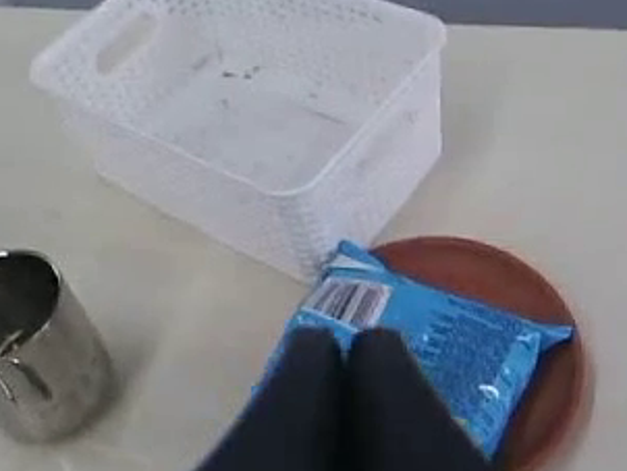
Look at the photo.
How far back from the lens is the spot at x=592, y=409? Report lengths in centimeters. 49.9 centimeters.
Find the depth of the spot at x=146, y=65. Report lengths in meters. 0.686 meters.
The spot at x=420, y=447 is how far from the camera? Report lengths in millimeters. 90 millimeters.
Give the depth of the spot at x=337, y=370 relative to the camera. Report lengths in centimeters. 10.4 centimeters.
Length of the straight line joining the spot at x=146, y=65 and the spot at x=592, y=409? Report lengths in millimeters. 367 millimeters.
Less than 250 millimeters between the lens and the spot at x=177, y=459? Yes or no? No.
